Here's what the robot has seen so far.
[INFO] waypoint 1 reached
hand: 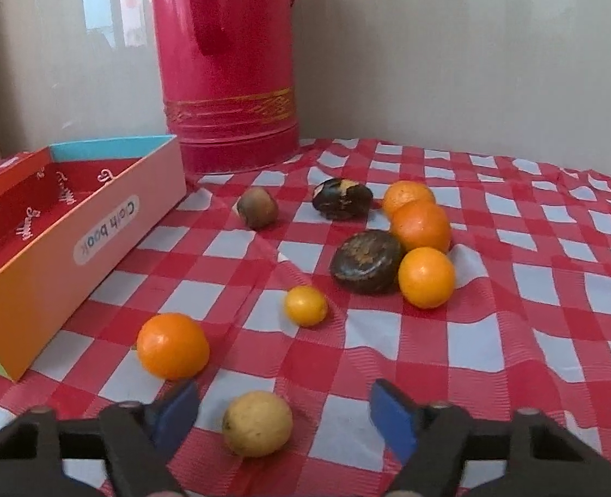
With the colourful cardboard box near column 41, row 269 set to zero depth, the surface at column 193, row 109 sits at 7.3 inches.
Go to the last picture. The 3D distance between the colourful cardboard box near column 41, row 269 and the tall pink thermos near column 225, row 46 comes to 10.0 inches.
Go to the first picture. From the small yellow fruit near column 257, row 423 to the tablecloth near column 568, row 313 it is 7.6 inches.
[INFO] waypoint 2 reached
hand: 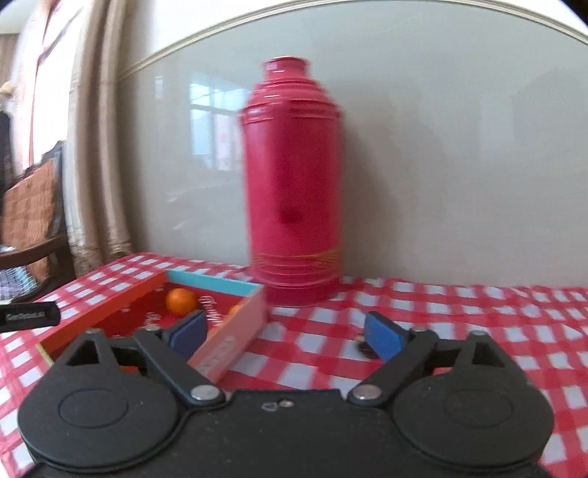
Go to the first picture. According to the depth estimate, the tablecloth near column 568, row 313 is 8.2 inches from the camera.
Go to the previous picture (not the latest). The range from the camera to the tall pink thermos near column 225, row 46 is 13.2 inches.
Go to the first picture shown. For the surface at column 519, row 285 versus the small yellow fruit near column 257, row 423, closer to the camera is the small yellow fruit near column 257, row 423.
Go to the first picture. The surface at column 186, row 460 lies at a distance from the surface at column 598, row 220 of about 15.0 inches.
